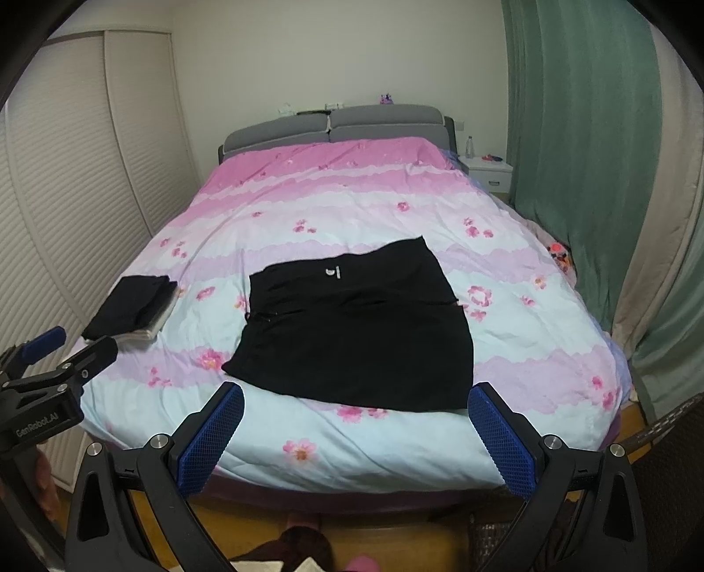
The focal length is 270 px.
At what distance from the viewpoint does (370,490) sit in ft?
1.35

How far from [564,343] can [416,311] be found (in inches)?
14.55

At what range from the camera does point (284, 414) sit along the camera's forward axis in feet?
1.47

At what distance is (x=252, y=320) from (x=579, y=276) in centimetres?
167.2

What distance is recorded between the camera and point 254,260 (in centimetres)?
81.8

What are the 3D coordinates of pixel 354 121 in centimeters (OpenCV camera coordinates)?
(0.3, -135.6, 171.9)

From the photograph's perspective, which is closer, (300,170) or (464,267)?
(464,267)

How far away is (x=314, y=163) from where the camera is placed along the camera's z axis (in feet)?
4.69

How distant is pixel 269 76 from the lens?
5.193ft

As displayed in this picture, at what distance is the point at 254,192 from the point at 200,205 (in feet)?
1.18

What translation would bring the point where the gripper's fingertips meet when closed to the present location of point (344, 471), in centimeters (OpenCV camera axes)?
(-1.7, 23.9, 25.5)

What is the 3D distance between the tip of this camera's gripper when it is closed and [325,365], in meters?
0.40

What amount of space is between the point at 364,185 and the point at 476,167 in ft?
4.23

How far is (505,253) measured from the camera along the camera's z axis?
0.73 m

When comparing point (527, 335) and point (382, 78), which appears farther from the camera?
point (382, 78)

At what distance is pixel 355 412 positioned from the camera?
445 millimetres

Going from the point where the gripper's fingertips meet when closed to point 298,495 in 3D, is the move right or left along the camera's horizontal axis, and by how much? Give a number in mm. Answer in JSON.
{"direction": "left", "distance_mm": 123}

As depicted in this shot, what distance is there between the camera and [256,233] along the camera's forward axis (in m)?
0.92

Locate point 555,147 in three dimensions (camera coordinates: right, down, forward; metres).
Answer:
(1.288, -0.990, 1.163)

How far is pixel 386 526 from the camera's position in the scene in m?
0.68

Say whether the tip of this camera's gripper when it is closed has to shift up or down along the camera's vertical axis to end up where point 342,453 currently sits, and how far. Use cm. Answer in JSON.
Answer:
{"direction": "down", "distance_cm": 20.8}

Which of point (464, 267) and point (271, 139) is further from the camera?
point (271, 139)

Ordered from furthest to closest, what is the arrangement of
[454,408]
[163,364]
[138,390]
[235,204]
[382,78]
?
[382,78]
[235,204]
[163,364]
[138,390]
[454,408]

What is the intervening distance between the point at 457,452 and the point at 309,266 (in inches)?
23.21

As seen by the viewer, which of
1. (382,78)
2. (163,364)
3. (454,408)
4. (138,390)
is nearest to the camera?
(454,408)

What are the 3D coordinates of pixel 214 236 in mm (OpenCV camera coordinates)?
(-565, -266, 974)

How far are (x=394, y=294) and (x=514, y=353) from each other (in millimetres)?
309
